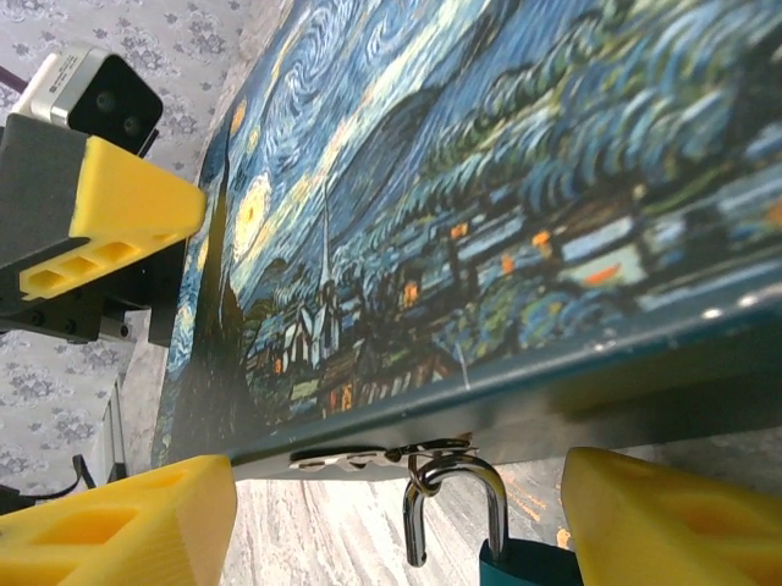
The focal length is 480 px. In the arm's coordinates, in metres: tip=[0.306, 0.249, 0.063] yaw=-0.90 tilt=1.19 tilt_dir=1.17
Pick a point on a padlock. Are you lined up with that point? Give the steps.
Padlock: at (511, 562)
Where the gripper would land if lowered straight down: (398, 473)
Offset right in the image ≈ 0.006 m
Offset up in the image ≈ -0.015 m
Image right, in the arm's axes = (cos(yaw), sin(yaw)) = (cos(-0.90), sin(-0.90)) = (0.622, -0.783)
Image up, in the arm's axes = (-sin(yaw), cos(yaw)) = (0.783, 0.622)
Move = offset right * image right + offset up * image up = 0.006 * (0.622, -0.783) + (-0.015) * (0.783, 0.622) = (-0.008, -0.014) m
Goal = tip + move = (0.306, 0.249) + (-0.008, -0.014) = (0.298, 0.235) m
Distance to move = sqrt((-0.008)^2 + (-0.014)^2) = 0.016 m
Lined up (within 0.02 m)? 0.016 < 0.02, so yes
